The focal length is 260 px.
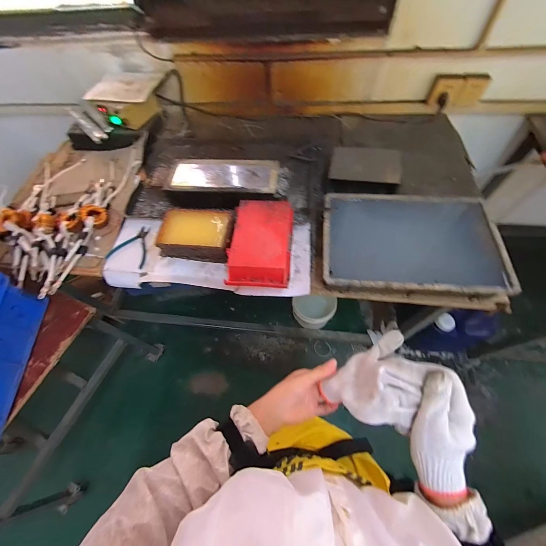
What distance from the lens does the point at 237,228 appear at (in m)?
0.651

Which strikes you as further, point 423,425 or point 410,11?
point 410,11

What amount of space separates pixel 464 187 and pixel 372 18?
61.8 centimetres

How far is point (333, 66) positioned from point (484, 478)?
1.863 meters

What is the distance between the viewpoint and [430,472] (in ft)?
0.943

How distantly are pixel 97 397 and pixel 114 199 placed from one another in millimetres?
1031

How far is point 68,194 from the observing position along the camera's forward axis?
36.45 inches

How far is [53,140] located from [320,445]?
188.6cm

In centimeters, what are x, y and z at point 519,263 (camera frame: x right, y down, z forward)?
(170.8, -6.9, 177.5)

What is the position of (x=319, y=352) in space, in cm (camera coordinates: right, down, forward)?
(25.3, 43.6, 140.2)

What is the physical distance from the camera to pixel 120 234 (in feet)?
2.700

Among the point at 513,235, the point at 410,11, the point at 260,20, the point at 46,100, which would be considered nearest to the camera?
the point at 410,11

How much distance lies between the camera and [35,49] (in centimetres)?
112.3

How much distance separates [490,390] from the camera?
128.6 centimetres

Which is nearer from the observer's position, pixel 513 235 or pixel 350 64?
pixel 350 64

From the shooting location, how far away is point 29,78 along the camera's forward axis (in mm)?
1211

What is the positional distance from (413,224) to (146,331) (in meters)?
1.478

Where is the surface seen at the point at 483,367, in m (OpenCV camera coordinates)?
(1.073, 0.484, 1.310)

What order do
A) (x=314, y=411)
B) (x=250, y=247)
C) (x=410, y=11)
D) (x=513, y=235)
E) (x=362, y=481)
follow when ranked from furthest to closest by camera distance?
(x=513, y=235)
(x=410, y=11)
(x=250, y=247)
(x=314, y=411)
(x=362, y=481)

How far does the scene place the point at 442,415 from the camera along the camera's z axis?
28.4 centimetres

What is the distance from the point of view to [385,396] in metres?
0.313

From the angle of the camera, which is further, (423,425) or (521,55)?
(521,55)

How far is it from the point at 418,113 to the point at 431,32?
0.251 metres
